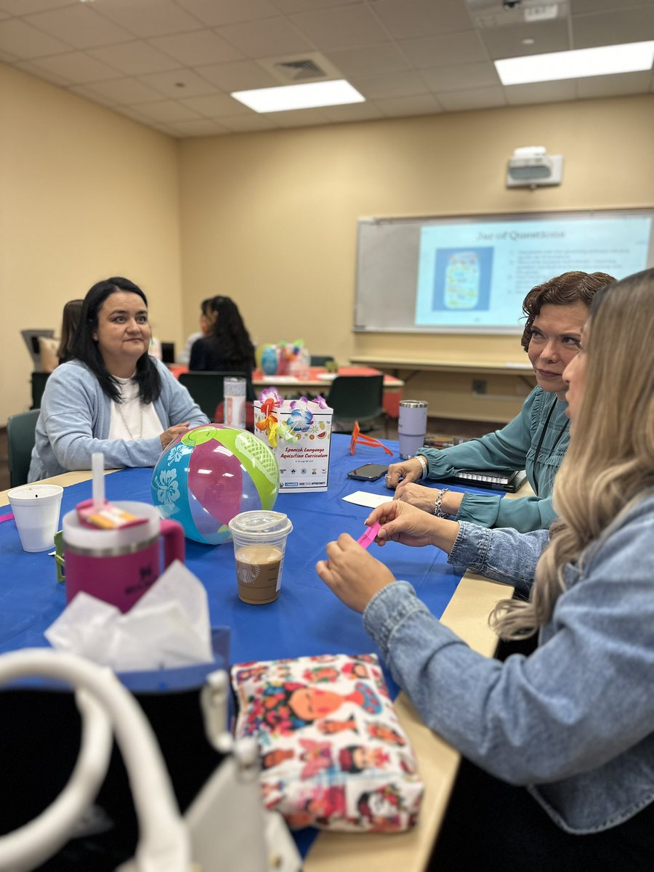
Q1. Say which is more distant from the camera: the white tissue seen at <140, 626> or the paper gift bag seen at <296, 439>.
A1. The paper gift bag.

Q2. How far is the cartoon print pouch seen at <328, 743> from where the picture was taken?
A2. 74.2 centimetres.

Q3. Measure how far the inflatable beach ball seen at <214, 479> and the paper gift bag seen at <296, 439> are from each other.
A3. 39.0 centimetres.

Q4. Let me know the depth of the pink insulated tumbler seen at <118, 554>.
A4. 79.7 centimetres.

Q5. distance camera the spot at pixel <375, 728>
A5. 76.9 centimetres.

